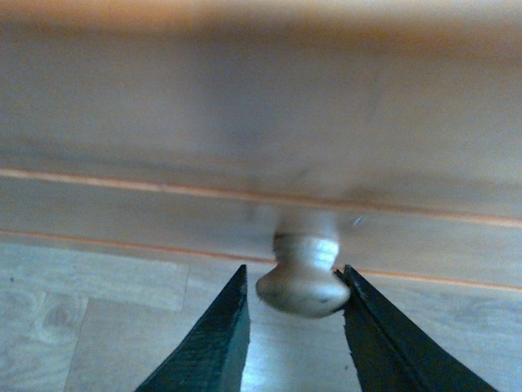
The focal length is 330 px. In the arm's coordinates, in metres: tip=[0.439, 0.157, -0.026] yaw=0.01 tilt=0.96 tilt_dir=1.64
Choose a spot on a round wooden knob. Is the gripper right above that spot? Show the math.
Round wooden knob: at (303, 282)
Going straight down, the gripper lands at: (287, 272)
Gap right in the picture ≈ 0.004 m
Gap up in the picture ≈ -0.007 m
Picture right, in the arm's axes = (cos(yaw), sin(yaw)) = (cos(0.01), sin(0.01)) = (1.000, 0.010)
Picture up, in the arm's axes = (-sin(yaw), cos(yaw)) = (-0.010, 1.000)
Move = gap right · picture right + gap up · picture up = 0.004 · (1.000, 0.010) + (-0.007) · (-0.010, 1.000) = (0.004, -0.007) m
New position = tip + move = (0.439, 0.157) + (0.004, -0.007) = (0.443, 0.150) m
Length of the move = √(0.004² + (-0.007)²) = 0.008 m
Lined up (within 0.02 m)? 0.008 < 0.02, so yes
